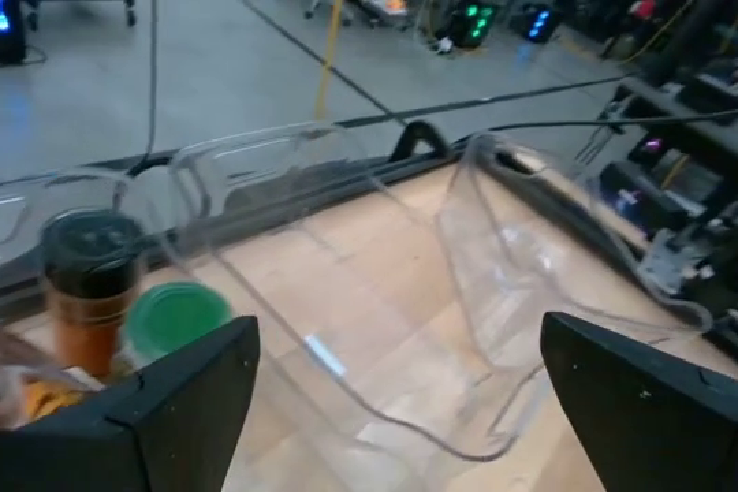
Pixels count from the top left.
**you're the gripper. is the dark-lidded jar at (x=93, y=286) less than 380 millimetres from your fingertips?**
Yes

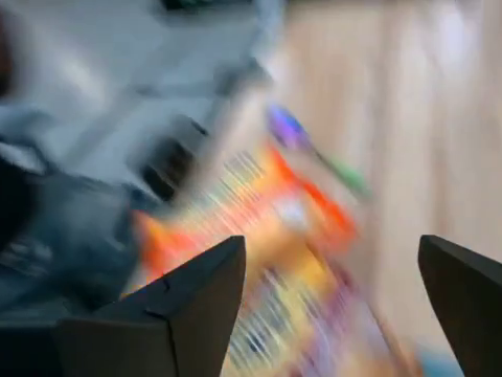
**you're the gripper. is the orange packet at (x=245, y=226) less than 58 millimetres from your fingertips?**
No

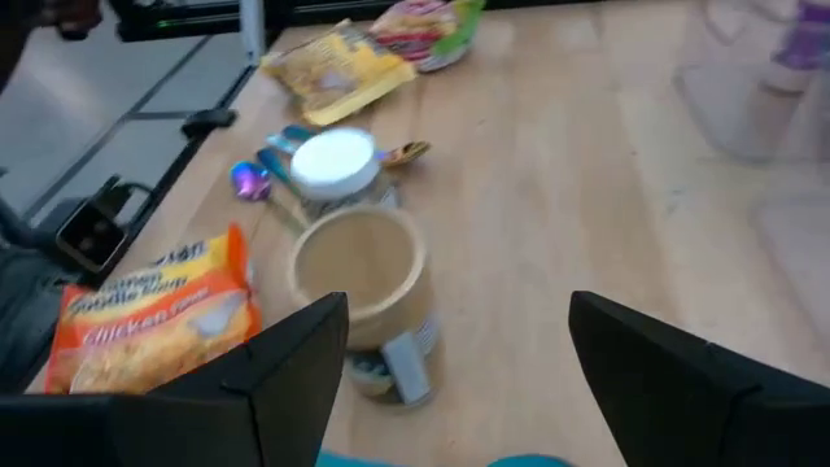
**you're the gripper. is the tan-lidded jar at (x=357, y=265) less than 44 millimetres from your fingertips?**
No

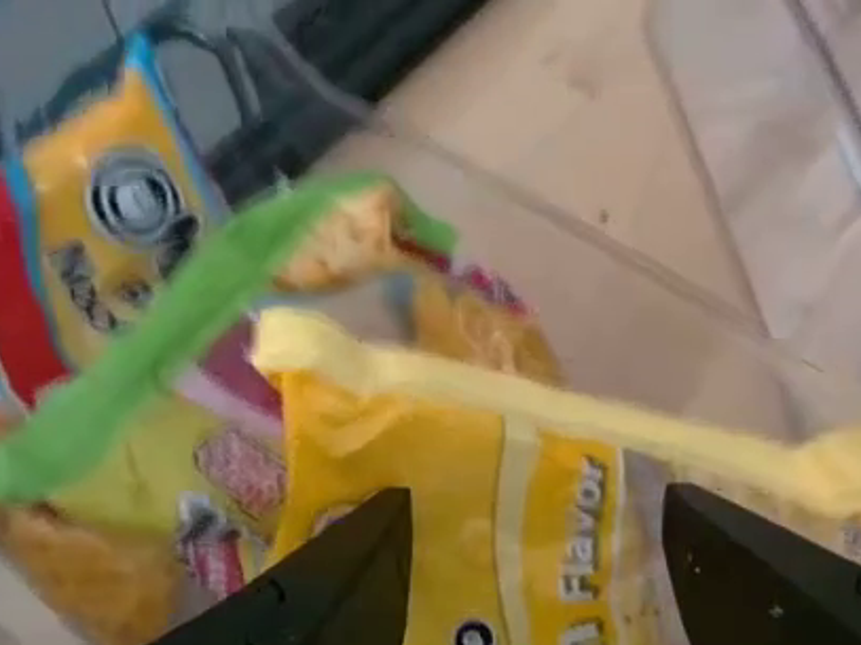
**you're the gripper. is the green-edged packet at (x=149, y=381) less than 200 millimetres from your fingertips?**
Yes

